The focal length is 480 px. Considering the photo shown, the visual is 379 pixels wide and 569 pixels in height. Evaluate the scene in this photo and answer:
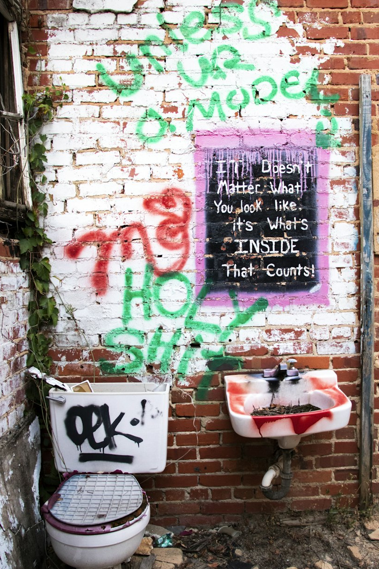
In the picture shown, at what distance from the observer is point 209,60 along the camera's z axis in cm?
262

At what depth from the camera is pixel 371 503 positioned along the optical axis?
8.73 ft

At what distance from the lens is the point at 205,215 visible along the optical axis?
8.66ft

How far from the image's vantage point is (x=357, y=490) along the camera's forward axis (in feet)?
8.75

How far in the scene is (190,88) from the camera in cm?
263

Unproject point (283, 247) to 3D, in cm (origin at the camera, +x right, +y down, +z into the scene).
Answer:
(52, -21, 265)

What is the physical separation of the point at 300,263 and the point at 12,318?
154cm

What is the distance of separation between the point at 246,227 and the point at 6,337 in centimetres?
136

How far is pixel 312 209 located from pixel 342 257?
1.02 ft

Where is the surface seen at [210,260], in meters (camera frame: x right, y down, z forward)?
(0.12, -0.13, 2.64)

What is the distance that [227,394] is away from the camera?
2.48 meters

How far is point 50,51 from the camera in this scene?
2614 millimetres

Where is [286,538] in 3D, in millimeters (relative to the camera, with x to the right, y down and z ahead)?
(523, 1369, 2528)

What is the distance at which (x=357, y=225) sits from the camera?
266cm

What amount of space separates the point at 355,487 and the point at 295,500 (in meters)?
0.35

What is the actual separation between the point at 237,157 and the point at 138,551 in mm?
2125

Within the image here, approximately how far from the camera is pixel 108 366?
264 centimetres

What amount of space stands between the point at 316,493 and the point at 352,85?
229 centimetres
